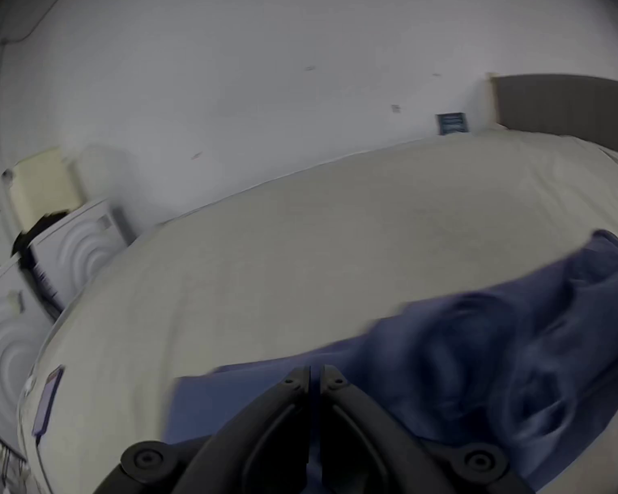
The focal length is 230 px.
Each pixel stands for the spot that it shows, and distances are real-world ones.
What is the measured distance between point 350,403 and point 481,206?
1.086ft

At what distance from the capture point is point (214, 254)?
401mm

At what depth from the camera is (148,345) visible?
0.752 feet

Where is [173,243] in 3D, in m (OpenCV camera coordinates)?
(-0.396, -0.016, 0.601)

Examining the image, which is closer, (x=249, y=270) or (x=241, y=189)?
(x=249, y=270)

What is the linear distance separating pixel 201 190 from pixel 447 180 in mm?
1118

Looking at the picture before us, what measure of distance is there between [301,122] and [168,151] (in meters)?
0.698

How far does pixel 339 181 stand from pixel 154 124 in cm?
108.2

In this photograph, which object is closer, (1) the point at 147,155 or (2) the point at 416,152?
(2) the point at 416,152

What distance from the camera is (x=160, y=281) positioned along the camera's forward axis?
0.387 metres

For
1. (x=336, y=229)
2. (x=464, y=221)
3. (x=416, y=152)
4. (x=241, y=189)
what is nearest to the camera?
(x=464, y=221)

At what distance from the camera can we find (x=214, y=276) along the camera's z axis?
0.327 metres

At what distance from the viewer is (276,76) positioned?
87.3cm

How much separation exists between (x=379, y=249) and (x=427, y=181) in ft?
0.790

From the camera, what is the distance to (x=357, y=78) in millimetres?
877

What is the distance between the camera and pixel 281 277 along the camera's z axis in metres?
0.267

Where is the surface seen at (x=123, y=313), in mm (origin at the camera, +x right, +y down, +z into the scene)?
(-353, 116, 331)

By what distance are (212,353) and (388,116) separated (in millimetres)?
1164

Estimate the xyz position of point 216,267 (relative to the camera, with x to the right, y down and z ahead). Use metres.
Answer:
(-0.150, 0.031, 0.351)

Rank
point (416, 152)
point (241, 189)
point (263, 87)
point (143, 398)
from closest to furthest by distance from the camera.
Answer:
1. point (143, 398)
2. point (416, 152)
3. point (263, 87)
4. point (241, 189)

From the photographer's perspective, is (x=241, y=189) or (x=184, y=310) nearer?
(x=184, y=310)

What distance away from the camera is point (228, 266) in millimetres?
340

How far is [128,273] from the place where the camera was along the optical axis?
540 mm
